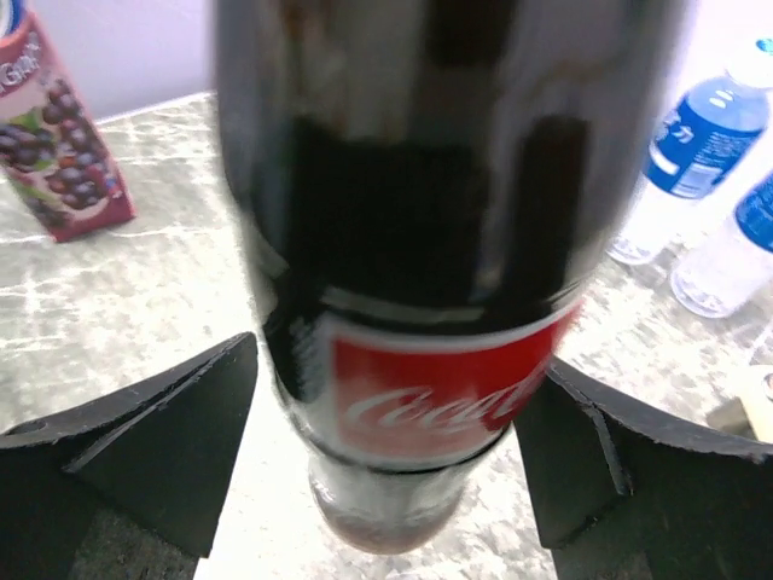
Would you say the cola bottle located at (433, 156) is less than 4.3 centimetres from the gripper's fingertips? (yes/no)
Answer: no
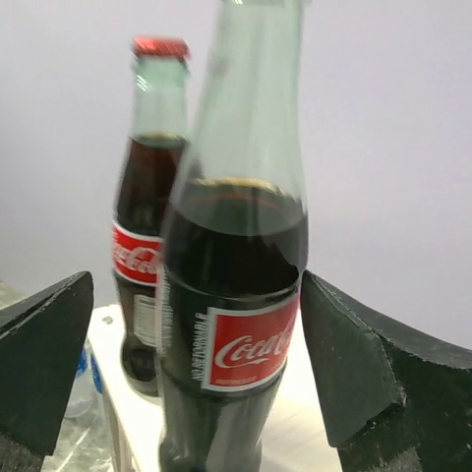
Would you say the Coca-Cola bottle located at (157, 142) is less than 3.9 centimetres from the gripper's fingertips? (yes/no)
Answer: no
